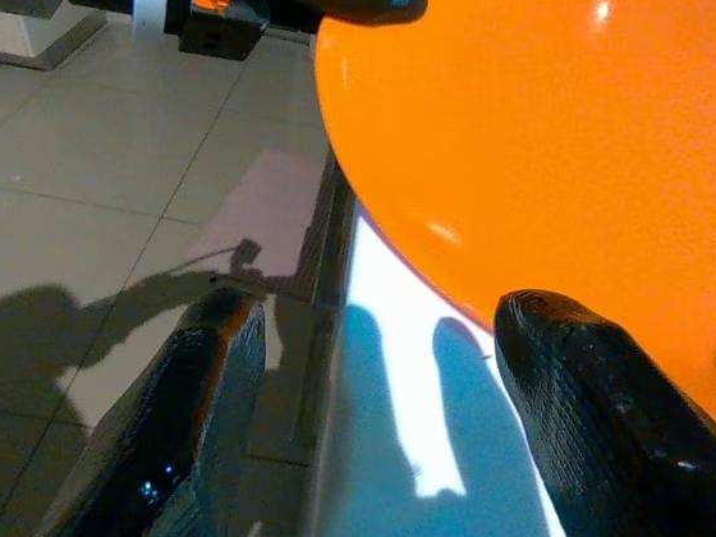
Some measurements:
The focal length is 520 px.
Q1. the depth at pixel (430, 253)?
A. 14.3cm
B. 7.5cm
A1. A

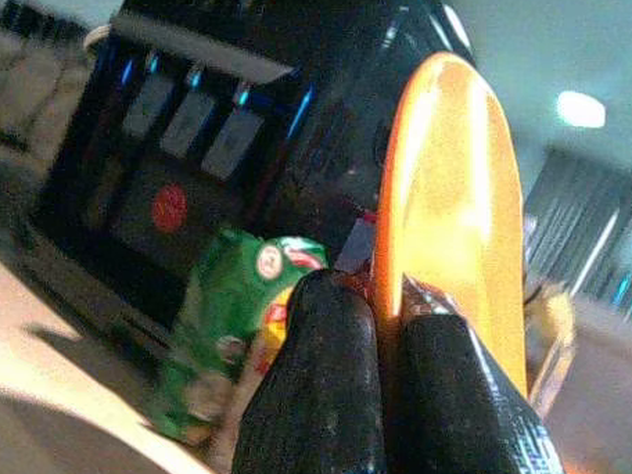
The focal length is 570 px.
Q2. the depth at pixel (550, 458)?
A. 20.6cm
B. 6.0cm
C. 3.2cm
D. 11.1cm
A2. B

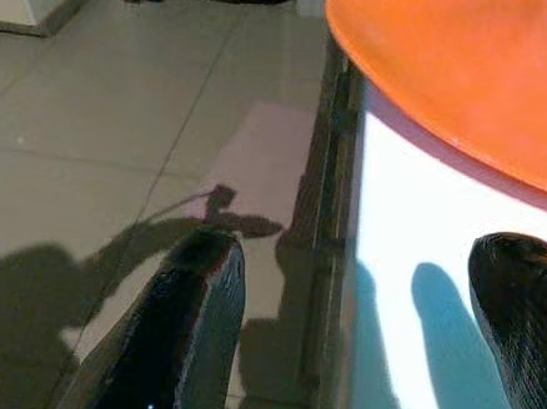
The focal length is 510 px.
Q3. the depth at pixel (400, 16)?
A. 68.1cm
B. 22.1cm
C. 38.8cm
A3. B

